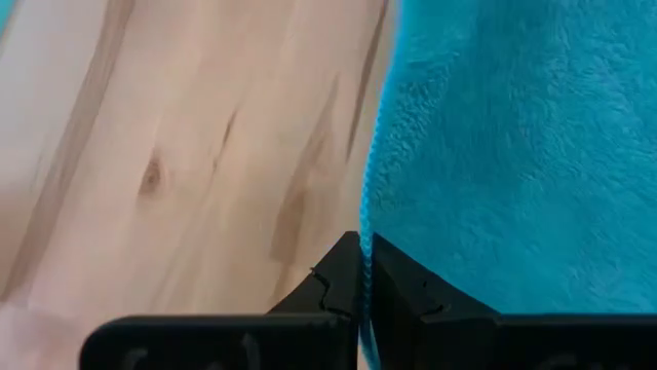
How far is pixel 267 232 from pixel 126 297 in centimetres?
6.5

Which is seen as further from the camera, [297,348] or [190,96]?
[190,96]

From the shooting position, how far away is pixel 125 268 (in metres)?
0.14

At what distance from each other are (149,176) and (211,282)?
54 mm

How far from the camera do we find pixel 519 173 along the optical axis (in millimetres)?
137

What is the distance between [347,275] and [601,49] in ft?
0.50

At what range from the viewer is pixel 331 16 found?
15.3 cm

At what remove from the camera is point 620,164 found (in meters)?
0.14

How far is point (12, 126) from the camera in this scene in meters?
0.15

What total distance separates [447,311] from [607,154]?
0.13m

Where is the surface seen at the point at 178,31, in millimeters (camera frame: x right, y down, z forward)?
(-72, -74, 155)

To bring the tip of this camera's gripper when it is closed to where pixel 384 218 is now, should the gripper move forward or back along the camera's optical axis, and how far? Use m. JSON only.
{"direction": "forward", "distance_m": 0.023}

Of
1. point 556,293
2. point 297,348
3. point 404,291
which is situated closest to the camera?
point 297,348

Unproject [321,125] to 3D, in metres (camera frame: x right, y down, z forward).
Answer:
(-0.004, -0.027, 0.146)

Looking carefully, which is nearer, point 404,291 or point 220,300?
point 404,291

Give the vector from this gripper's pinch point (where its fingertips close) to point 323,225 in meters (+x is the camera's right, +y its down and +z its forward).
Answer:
(-0.013, -0.003, 0.030)

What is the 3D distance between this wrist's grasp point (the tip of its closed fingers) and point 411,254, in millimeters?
31

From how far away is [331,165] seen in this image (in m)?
0.14

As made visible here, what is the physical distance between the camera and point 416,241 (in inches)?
5.18

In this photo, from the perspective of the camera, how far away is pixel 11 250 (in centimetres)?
14.3

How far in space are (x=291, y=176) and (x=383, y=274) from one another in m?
0.08

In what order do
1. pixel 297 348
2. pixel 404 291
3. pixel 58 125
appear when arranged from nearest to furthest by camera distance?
pixel 297 348, pixel 404 291, pixel 58 125

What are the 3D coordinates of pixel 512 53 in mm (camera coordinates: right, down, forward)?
(78, -58, 142)

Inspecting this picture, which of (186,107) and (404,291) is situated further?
(186,107)

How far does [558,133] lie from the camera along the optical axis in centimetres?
13.8

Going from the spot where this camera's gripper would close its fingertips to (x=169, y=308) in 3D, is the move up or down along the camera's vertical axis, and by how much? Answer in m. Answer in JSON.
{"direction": "down", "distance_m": 0.031}

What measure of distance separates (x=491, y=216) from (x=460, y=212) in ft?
0.04
